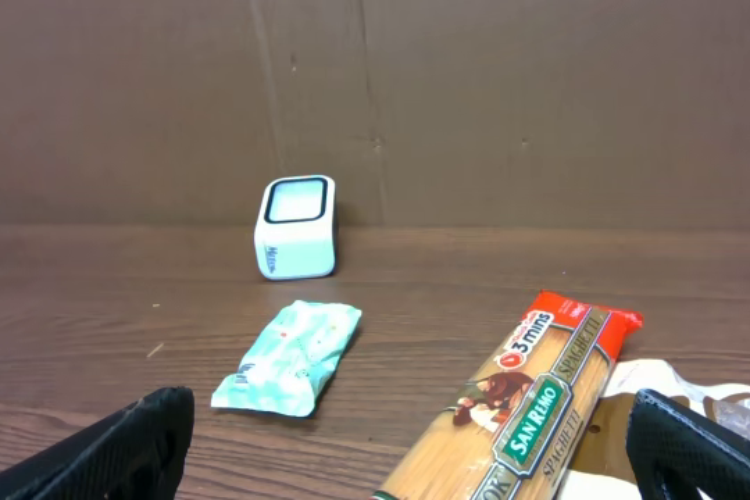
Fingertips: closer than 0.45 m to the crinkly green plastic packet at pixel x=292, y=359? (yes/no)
yes
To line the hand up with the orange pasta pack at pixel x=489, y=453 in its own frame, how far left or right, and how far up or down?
right 0.047 m, then down 0.144 m
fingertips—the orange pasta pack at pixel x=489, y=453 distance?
0.190 m
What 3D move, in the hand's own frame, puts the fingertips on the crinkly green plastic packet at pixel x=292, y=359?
left 0.092 m, then down 0.156 m, then forward 0.214 m
